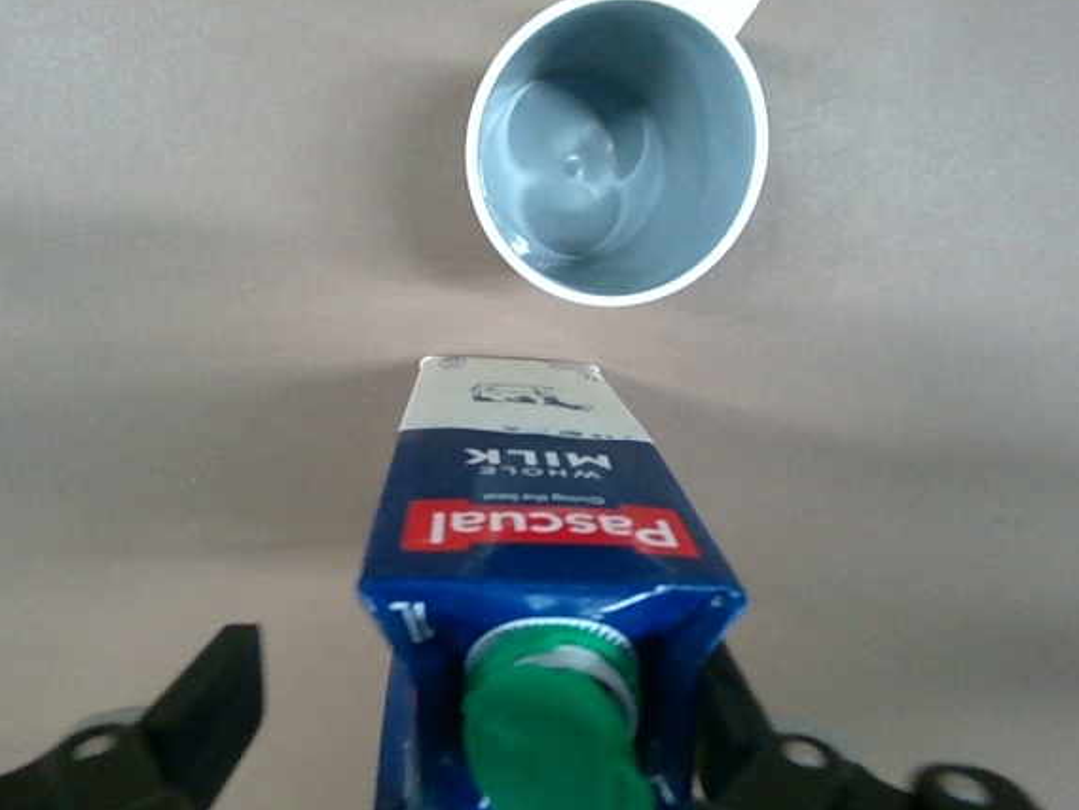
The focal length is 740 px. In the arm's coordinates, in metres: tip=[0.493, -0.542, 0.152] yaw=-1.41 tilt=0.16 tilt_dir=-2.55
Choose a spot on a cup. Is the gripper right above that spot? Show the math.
Cup: at (617, 148)
Going straight down, the gripper lands at: (473, 673)
Gap right in the picture ≈ 0.061 m
Gap up in the picture ≈ 0.126 m
Picture right, in the arm's axes = (cos(yaw), sin(yaw)) = (cos(-1.41), sin(-1.41)) = (0.160, -0.987)
Picture up, in the arm's axes = (-sin(yaw), cos(yaw)) = (0.987, 0.160)
Move = gap right × picture right + gap up × picture up = 0.061 × (0.160, -0.987) + 0.126 × (0.987, 0.160) = (0.134, -0.040) m
New position = tip + move = (0.493, -0.542) + (0.134, -0.040) = (0.627, -0.582) m
Distance to move = √(0.134² + (-0.040)²) = 0.140 m
Lined up (within 0.02 m)? 0.140 ≥ 0.02, so no
